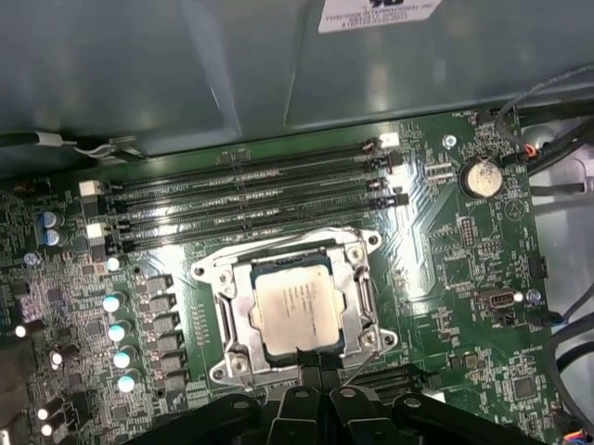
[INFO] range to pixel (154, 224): 19.3 cm
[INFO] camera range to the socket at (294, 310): 19.3 cm
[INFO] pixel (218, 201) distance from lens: 19.5 cm
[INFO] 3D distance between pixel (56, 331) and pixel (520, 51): 24.7 cm
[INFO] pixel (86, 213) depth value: 17.5 cm
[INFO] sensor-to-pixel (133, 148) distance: 18.7 cm
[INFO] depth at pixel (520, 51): 13.5 cm
